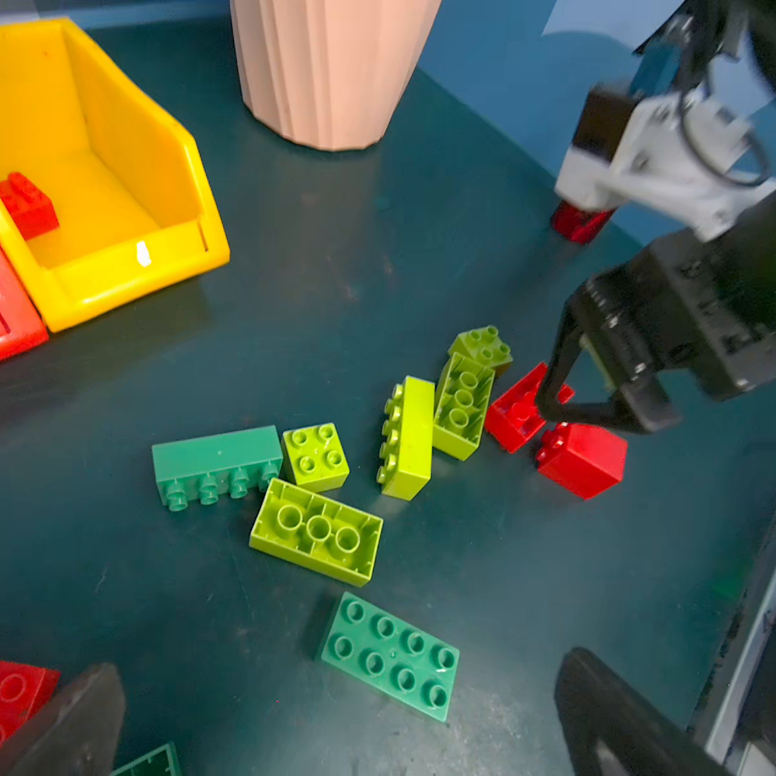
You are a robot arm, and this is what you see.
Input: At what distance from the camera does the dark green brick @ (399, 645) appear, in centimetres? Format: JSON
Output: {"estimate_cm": 20.4}
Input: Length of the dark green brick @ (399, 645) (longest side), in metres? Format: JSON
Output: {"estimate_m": 0.064}
